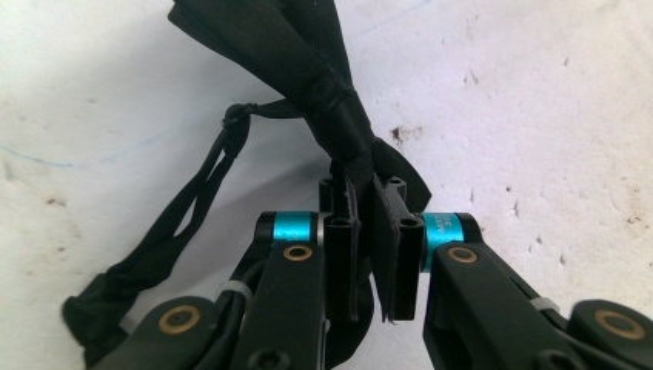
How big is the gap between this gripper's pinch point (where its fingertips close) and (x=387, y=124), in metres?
0.04

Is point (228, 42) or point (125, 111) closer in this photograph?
point (228, 42)

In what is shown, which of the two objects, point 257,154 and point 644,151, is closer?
point 257,154

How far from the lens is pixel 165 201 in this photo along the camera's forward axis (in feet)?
0.36

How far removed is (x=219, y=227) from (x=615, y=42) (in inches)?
7.32

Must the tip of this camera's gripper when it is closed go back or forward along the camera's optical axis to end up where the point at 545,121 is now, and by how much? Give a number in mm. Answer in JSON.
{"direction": "forward", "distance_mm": 26}

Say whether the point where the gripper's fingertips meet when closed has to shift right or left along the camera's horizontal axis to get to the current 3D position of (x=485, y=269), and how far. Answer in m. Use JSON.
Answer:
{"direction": "right", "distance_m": 0.021}

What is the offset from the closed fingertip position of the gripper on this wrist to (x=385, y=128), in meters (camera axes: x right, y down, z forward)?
(0.012, -0.028, 0.011)

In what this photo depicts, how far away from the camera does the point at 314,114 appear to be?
0.08 metres

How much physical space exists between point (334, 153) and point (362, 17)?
0.07 metres

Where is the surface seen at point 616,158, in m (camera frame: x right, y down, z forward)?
(0.128, -0.012, 0.146)

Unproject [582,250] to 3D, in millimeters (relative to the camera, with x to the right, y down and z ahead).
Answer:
(109, 28, 140)

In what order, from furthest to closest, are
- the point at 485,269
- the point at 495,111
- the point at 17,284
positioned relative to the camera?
the point at 495,111 > the point at 17,284 > the point at 485,269

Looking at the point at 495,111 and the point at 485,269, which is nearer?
the point at 485,269

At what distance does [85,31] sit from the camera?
106 mm

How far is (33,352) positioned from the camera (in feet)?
0.33

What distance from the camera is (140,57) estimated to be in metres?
0.11

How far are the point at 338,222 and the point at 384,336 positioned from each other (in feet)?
0.21

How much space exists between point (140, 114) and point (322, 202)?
0.223 feet

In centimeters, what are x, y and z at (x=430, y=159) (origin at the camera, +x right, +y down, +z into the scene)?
(4.0, -1.0, 12.8)

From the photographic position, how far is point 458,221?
81 mm

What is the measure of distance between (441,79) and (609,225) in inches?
3.87

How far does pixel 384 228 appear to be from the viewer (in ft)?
0.26

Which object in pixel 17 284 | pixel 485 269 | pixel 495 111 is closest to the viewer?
pixel 485 269

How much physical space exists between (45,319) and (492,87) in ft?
0.57

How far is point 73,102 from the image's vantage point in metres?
0.10

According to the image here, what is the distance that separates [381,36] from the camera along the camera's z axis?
12.6 cm
